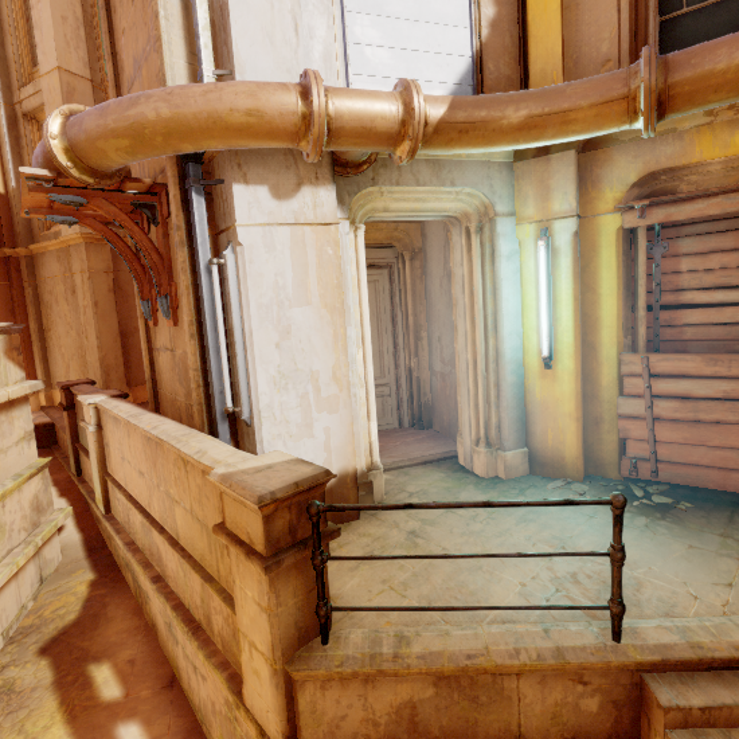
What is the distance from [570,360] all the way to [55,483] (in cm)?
1039

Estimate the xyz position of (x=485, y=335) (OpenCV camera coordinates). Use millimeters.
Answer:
(1461, -444, 5430)

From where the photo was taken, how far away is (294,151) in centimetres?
406

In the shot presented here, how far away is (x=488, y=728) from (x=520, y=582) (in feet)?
3.28

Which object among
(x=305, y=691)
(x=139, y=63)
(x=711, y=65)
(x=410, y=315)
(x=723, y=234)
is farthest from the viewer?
(x=410, y=315)

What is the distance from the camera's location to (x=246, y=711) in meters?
3.34

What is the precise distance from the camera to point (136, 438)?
5.18m

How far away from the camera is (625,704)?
9.41 ft

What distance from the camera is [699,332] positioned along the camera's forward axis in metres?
4.76

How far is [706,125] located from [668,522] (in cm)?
398

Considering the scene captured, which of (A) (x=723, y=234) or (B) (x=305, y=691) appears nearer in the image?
(B) (x=305, y=691)

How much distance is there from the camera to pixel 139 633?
5768 millimetres

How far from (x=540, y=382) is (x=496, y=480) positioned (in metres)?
1.35

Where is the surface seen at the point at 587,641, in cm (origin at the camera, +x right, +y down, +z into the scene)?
(141, 176, 289)

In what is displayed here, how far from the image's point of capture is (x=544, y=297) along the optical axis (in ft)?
16.3

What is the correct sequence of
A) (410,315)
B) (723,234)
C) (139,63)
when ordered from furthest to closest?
(410,315) > (139,63) > (723,234)

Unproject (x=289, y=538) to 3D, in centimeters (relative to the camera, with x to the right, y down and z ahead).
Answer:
(-53, 110, 287)

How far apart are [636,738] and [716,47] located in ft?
16.7

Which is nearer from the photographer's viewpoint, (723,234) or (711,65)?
(711,65)

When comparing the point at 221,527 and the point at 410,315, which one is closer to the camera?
the point at 221,527

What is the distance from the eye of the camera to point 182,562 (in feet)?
14.5

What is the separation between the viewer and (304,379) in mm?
4370

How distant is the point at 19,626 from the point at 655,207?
944cm
